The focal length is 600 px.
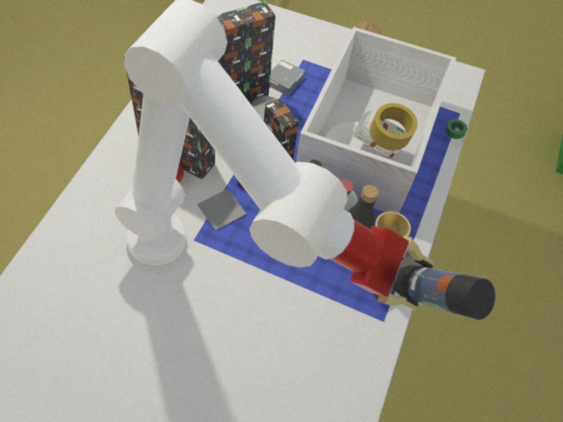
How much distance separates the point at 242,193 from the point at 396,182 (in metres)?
0.35

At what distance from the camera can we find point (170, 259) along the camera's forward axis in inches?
51.04

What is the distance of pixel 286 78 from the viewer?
160.3 centimetres

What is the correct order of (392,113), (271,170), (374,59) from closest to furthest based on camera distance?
(271,170) < (392,113) < (374,59)

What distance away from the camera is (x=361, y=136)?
1.44 meters

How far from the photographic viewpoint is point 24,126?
2.63m

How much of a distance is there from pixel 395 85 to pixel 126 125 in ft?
2.32

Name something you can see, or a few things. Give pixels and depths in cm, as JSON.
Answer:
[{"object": "bottle", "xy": [446, 290], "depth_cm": 90.4}, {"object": "tile", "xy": [221, 209], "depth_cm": 138.8}, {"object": "box", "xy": [286, 77], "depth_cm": 160.5}]

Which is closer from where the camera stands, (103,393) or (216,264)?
(103,393)

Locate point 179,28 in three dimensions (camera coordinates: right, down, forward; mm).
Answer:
(-133, -238, 782)

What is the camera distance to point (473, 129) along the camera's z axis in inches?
110.93

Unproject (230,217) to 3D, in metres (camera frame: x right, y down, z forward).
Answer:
(-0.116, 0.014, 1.379)

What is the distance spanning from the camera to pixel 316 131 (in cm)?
147.1

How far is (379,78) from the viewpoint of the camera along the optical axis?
5.267ft

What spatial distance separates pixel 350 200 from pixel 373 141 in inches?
8.60

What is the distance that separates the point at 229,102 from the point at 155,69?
10.6cm

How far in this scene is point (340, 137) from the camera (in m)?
1.53

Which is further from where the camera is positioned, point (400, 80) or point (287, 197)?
point (400, 80)
